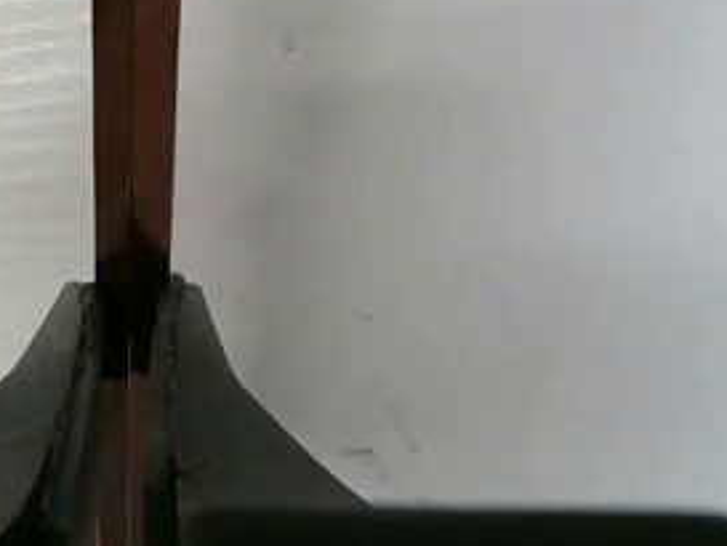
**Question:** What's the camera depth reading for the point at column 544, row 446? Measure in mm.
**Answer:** about 266 millimeters

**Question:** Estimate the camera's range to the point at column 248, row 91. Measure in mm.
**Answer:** about 213 millimeters

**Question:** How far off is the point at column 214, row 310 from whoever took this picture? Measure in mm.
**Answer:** about 235 millimeters

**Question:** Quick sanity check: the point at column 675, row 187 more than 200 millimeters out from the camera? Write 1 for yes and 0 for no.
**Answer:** 1

